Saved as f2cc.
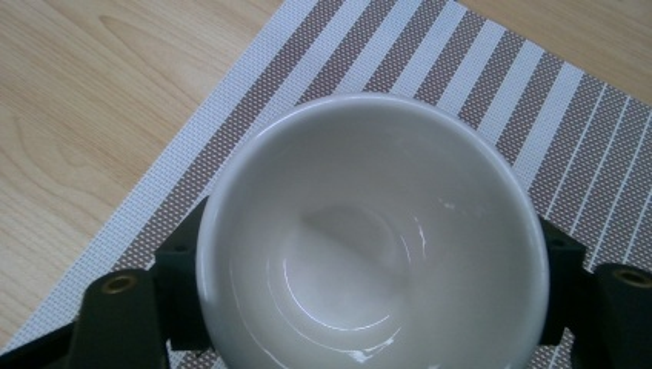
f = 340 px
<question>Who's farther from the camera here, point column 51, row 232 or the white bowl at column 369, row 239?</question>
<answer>point column 51, row 232</answer>
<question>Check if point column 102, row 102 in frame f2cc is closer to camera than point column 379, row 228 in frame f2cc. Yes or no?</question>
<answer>no</answer>
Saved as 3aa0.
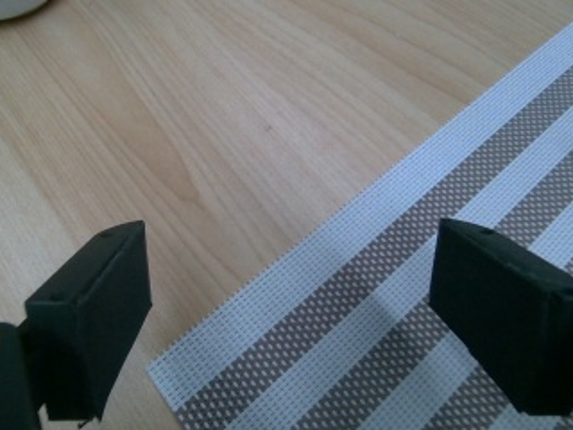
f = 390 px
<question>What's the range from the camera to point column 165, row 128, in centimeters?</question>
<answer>13.8 centimeters</answer>
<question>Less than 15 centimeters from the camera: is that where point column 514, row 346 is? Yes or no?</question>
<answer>yes</answer>
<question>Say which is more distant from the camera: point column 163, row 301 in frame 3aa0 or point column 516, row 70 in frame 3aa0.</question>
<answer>point column 516, row 70 in frame 3aa0</answer>
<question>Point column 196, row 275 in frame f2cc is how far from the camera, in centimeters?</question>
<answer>6.8 centimeters</answer>
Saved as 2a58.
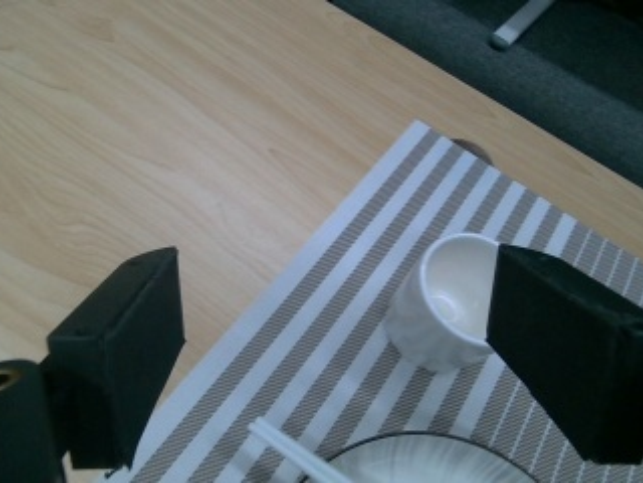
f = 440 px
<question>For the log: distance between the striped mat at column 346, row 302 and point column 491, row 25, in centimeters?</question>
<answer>158.3 centimeters</answer>
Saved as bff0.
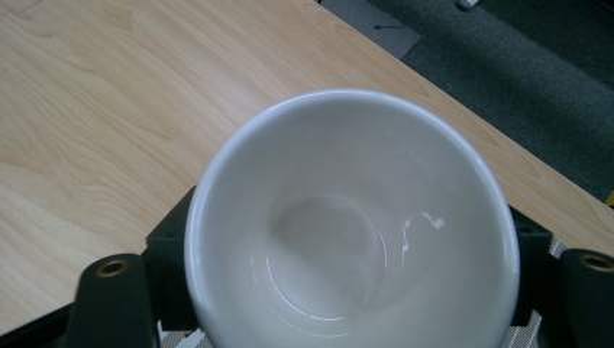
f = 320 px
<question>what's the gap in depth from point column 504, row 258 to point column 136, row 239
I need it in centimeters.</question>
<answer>19.6 centimeters</answer>
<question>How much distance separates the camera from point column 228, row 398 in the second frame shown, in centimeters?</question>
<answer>10.4 centimeters</answer>
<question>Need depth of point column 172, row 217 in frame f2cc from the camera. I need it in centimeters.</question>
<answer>14.4 centimeters</answer>
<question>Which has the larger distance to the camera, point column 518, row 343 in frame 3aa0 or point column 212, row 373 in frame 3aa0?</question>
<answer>point column 212, row 373 in frame 3aa0</answer>
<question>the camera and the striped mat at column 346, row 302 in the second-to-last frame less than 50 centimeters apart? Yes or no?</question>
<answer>yes</answer>
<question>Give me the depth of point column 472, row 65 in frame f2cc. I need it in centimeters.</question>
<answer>16.9 centimeters</answer>
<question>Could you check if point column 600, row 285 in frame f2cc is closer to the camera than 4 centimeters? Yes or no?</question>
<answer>no</answer>
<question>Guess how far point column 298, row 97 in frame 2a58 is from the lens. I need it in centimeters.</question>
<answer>36.4 centimeters</answer>
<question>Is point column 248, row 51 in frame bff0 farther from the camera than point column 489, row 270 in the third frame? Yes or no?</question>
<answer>yes</answer>
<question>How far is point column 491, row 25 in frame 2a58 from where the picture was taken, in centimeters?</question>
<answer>153.5 centimeters</answer>
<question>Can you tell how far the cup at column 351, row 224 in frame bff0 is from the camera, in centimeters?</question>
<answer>9.9 centimeters</answer>
